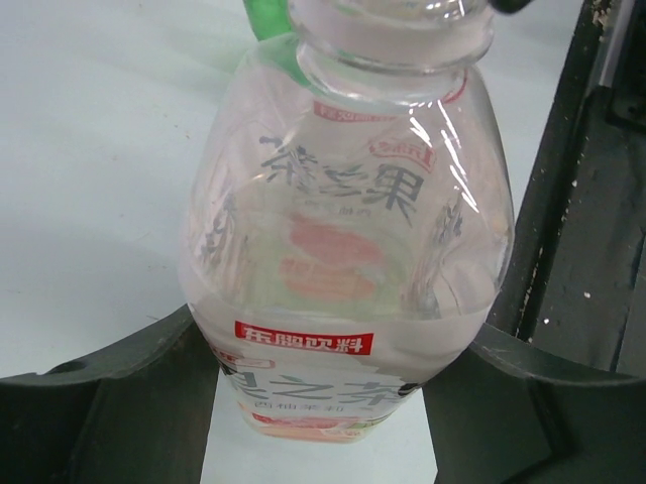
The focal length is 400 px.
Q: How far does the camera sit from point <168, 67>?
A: 36.3 centimetres.
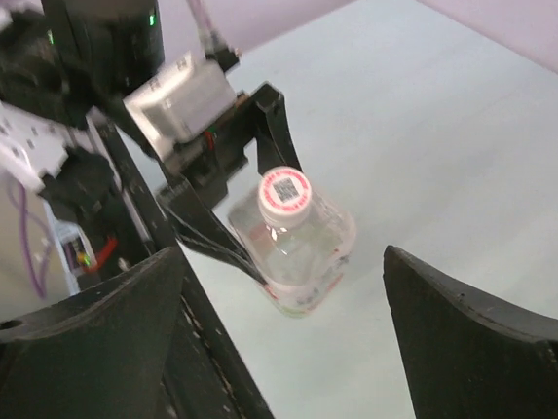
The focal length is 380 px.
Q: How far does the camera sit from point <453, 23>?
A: 75.4 centimetres.
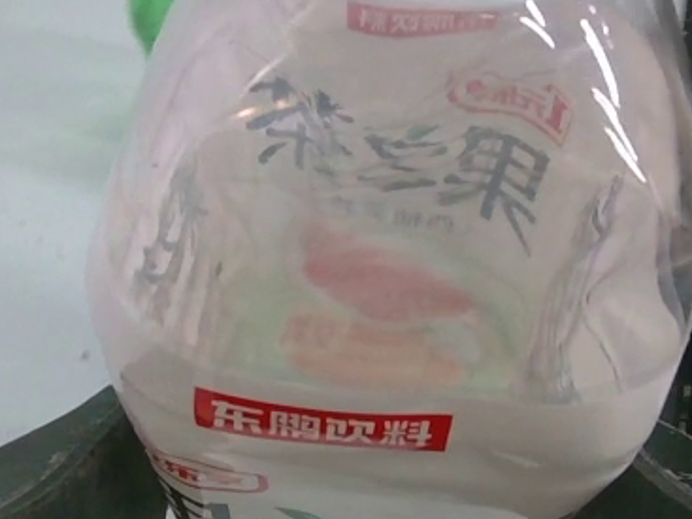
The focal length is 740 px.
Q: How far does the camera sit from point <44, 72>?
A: 43.2 centimetres.
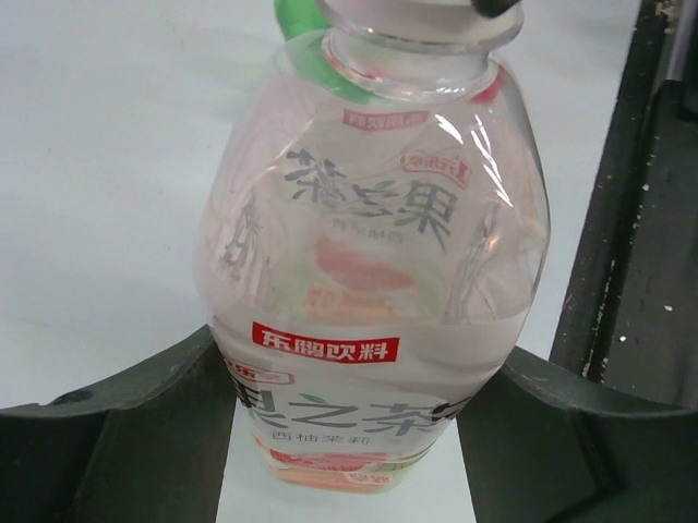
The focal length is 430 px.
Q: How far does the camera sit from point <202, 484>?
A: 10.3 centimetres.
